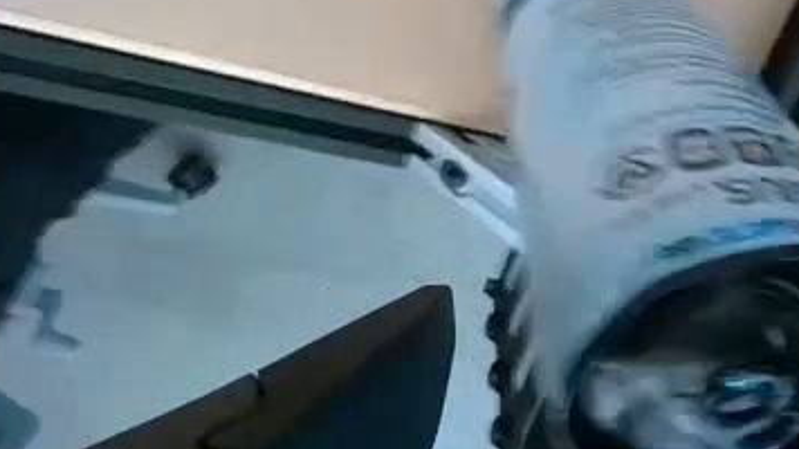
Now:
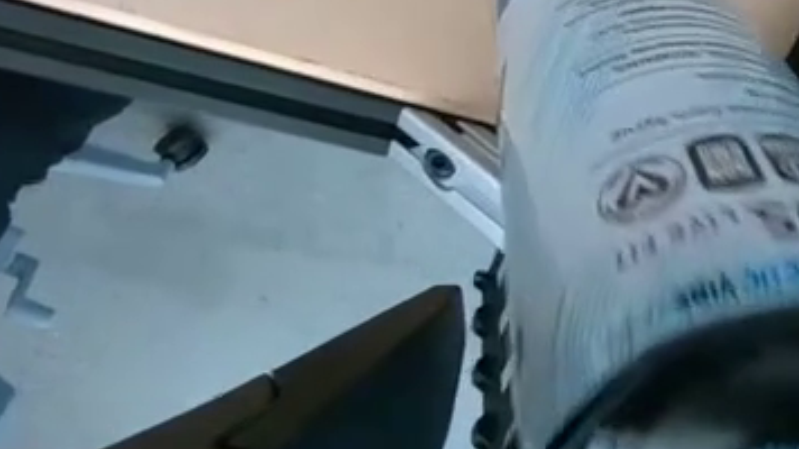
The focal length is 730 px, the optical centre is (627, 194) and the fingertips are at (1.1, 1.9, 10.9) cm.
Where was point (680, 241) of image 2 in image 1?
[661, 210]
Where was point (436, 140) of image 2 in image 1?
[450, 151]
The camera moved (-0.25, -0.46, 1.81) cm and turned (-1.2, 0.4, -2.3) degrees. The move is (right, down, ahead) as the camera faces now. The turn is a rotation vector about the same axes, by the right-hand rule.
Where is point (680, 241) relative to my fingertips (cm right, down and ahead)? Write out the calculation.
Match in image 1: (661, 210)
Lens distortion: small
Corrected for the turn = (661, 210) rotated by (1.2, -0.4, 2.3) degrees = (656, 196)
Disparity in y = 196 - 241 = -45 px
Pixels from centre = 196 - 194 = 2 px
Depth = (focal length * move down - pixels from centre * move ahead) / disparity = (730 * (-0.46) - 2 * 1.81) / (-45) = (-335.8 - 3.62) / (-45) = -339.42 / (-45) = 7.5 cm
Right of the camera = (x - centre x) * depth / focal length = (680 - 627) * 7.5 / 730 = 0.5 cm
Down from the camera = (y - centre y) * depth / focal length = (241 - 194) * 7.5 / 730 = 0.5 cm
Offset = (right, down, depth) - fingertips = (0.5, 0.5, 7.5) - (1.1, 1.9, 10.9) = (-0.6, -1.4, -3.4) cm
Between the fingers? no
